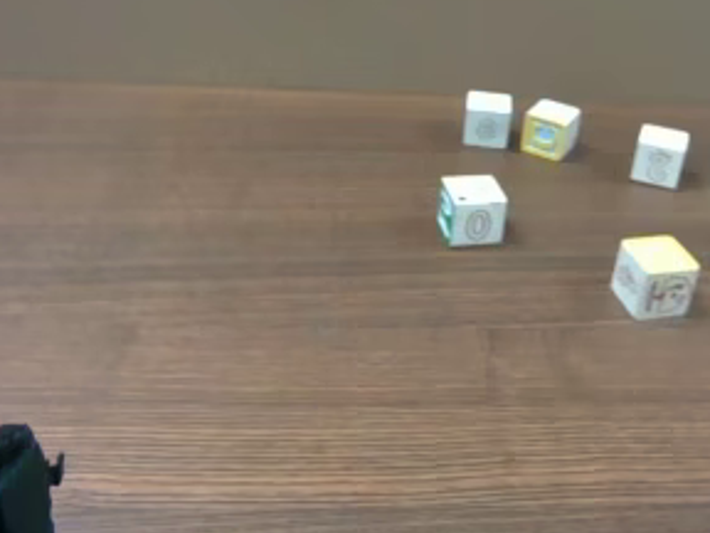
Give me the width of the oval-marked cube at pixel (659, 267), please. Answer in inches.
~1.7 in
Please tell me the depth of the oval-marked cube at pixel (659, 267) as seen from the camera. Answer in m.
~0.396 m
